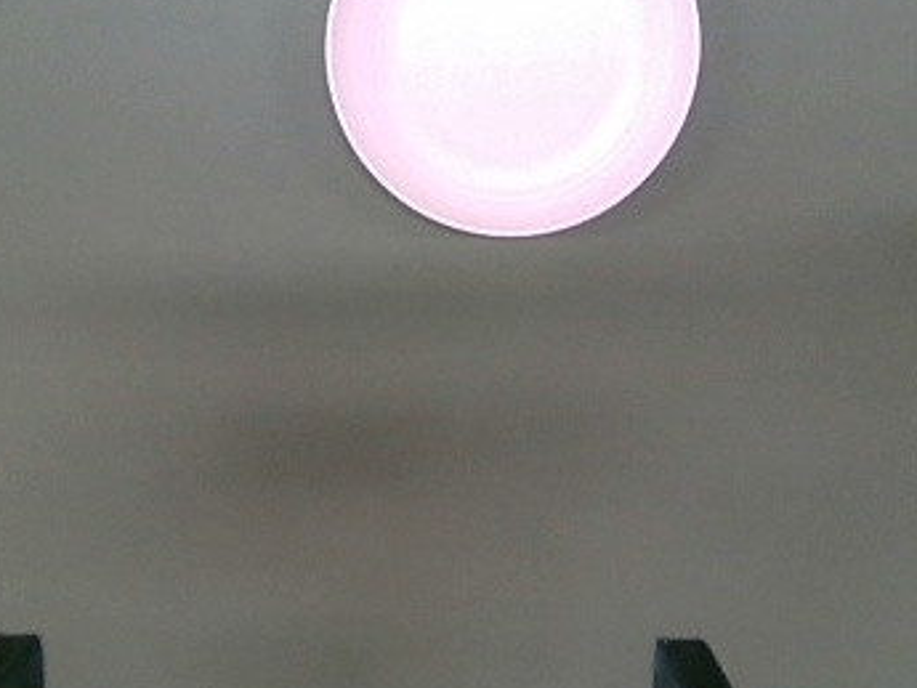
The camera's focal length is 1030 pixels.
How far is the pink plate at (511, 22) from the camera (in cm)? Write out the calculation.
Actual size ≈ 19.7 cm
Edges: (328, 46), (700, 46)
Size in the image = 700 − 328 = 372 px
Depth = focal length × actual size / size in the image = 1030 × 19.7 / 372 = 54.5 cm
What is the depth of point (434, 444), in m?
0.613
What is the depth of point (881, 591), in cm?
63.4
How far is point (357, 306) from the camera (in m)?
0.596
